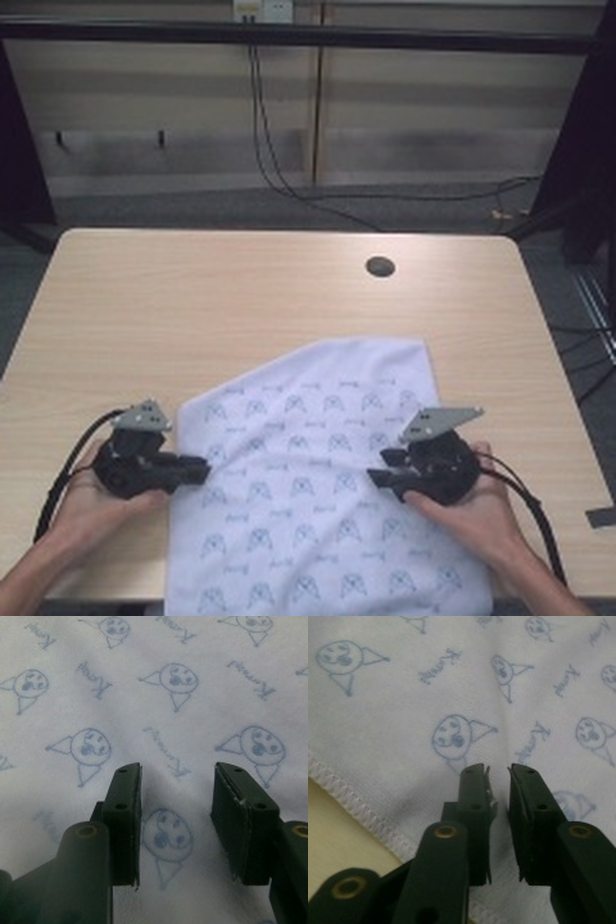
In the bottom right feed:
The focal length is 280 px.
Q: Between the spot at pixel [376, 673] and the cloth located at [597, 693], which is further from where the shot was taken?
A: The cloth located at [597, 693] is more distant.
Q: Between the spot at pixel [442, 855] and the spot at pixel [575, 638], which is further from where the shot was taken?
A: The spot at pixel [575, 638] is more distant.
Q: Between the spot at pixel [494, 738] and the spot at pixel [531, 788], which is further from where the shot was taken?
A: The spot at pixel [494, 738] is more distant.
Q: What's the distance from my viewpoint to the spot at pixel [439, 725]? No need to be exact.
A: It's roughly 113 millimeters from the lens.
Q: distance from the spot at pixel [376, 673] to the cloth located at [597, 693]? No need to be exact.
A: I get 134 millimeters.
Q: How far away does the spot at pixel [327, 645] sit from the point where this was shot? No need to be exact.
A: I'd say 116 millimeters.
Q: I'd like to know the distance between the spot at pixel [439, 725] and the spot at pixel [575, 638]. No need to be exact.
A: Roughly 138 millimeters in a straight line.
